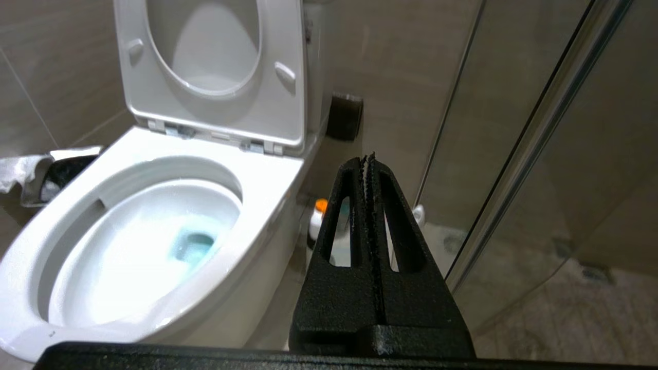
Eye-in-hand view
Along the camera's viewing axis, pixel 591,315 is 0.950 metres out.
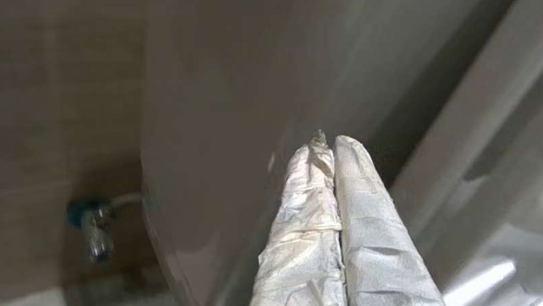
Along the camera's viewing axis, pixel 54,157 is 0.493 metres out.
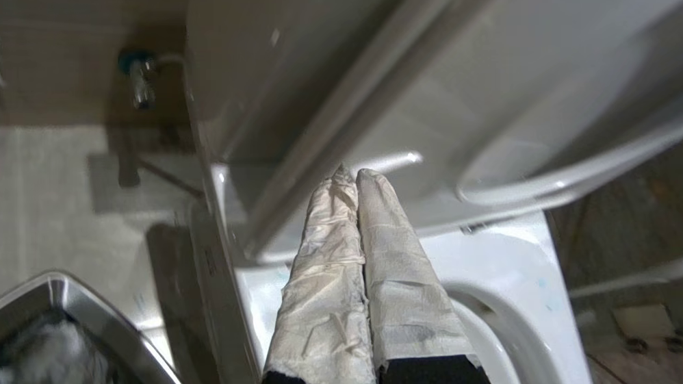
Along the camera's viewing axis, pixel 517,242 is 0.569 metres out.
